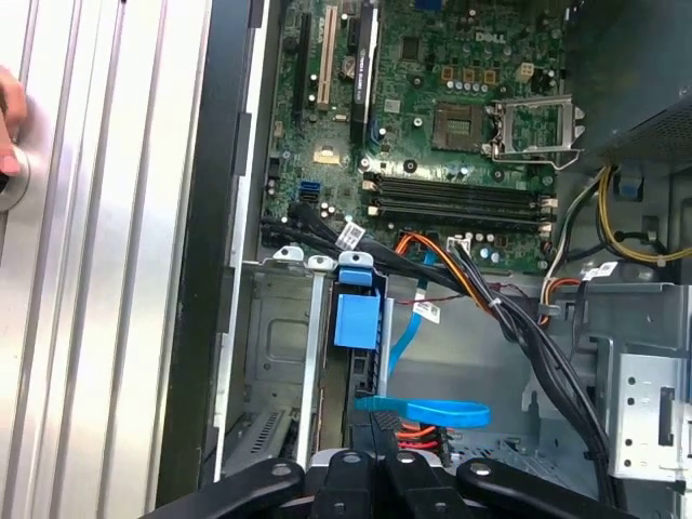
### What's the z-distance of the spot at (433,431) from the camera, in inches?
9in

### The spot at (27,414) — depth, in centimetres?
36cm

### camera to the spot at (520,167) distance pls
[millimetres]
364mm

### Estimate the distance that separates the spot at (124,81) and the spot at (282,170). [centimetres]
17cm

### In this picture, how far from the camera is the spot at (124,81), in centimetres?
39cm

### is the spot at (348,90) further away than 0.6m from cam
no

